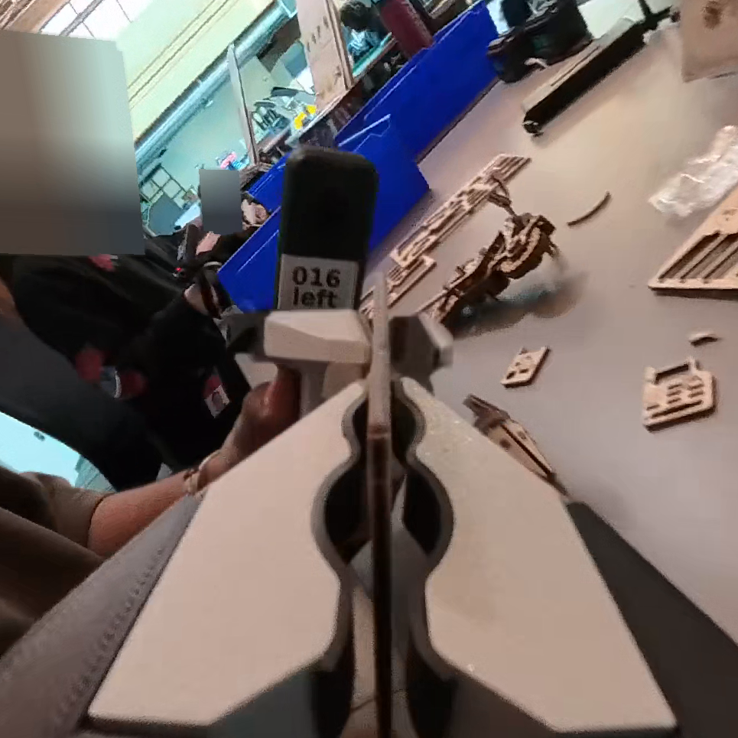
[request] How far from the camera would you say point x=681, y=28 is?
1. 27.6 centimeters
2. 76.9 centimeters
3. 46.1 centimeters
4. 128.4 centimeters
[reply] 3
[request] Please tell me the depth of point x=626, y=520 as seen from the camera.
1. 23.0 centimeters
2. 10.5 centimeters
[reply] 1
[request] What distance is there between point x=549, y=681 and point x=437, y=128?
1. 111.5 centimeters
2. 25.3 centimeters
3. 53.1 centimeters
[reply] 1
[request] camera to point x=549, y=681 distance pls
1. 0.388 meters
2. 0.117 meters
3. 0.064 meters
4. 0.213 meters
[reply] 3
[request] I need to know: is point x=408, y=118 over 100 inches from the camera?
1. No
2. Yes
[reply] 1
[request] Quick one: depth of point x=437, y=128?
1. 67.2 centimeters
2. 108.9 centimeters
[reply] 2
